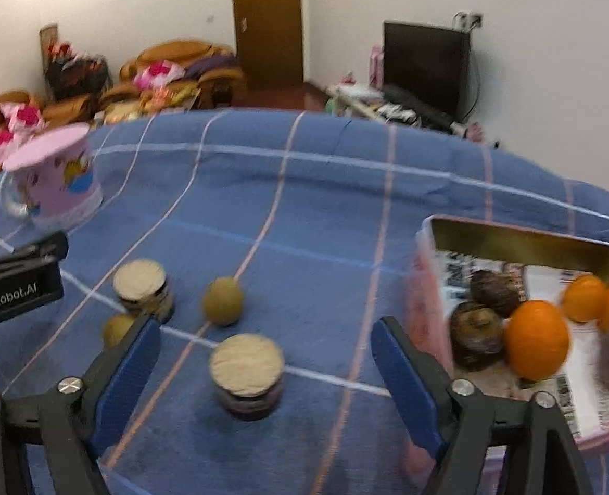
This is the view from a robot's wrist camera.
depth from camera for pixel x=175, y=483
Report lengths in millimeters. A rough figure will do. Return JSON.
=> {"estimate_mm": 105}
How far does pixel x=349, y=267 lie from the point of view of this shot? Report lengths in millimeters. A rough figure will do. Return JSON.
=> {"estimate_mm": 222}
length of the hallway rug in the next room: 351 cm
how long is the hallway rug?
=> the hallway rug is 351 cm long.
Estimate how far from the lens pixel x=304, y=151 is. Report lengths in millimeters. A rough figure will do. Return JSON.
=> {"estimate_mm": 269}
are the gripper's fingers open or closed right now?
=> the gripper is open, with its fingers spread apart.
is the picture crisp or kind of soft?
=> a bit soft and grainy
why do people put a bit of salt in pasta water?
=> it seasons the pasta while it cooks.
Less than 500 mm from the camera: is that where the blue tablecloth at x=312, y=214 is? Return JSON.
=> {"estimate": true}
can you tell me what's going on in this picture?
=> a gripper is held over a table with a blue striped cloth, with small round items, a pink cup and a box holding orange fruit, and a living room behind.
